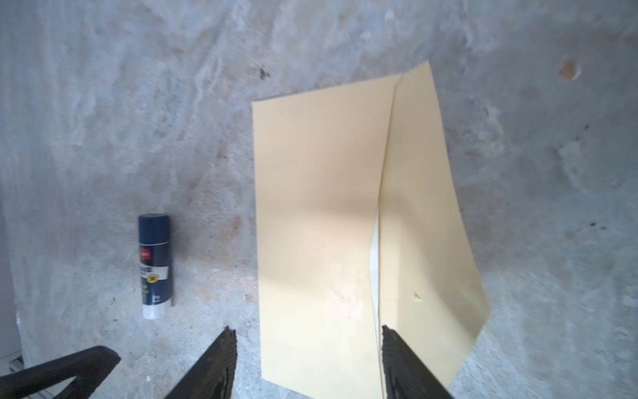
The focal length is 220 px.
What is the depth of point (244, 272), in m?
0.20
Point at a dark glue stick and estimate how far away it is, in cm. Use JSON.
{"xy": [156, 258], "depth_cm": 21.9}
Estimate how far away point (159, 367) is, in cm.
26.5
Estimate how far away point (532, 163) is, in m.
0.12
